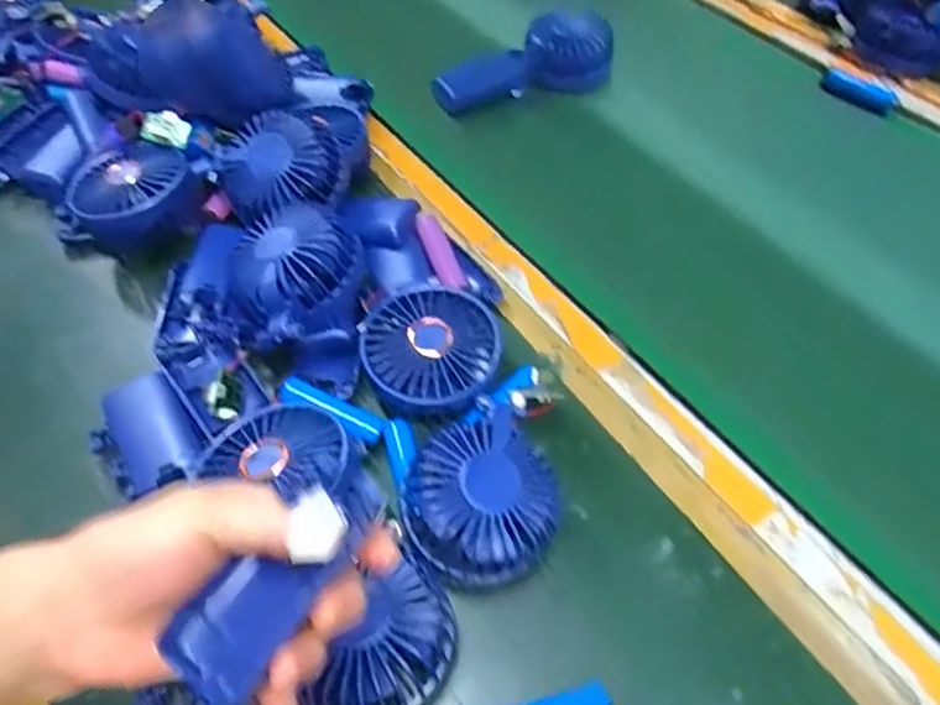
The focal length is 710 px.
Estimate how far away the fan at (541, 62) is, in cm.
66.9
